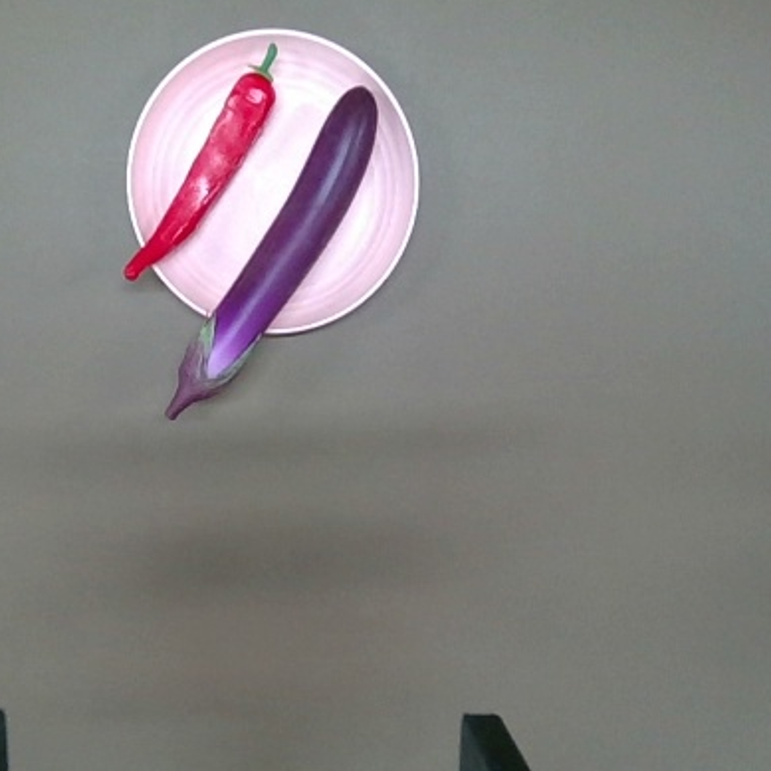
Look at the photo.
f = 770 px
Do we move right or left to line up with the eggplant @ (x=312, y=213)?
right
Identify whether the red chili @ (x=236, y=127) is left or right of the gripper in the image.
left
Please tell me the depth of the eggplant @ (x=312, y=213) as seen from the camera. No need to be exact.
~0.50m
How much up or down, in end-effector terms, separates the jaws' aim from the eggplant @ (x=312, y=213)? No need to be exact.
up 0.18m
tcp to the red chili @ (x=236, y=127) along the approach axis, how far
No need to be exact.
~0.37m
